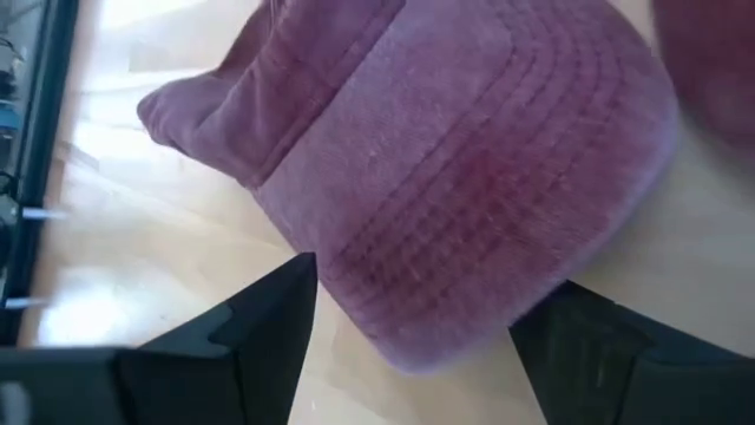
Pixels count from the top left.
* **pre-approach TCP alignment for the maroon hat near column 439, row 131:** 0.5 cm to the right, then 4.1 cm up
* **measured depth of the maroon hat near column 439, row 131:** 9.2 cm
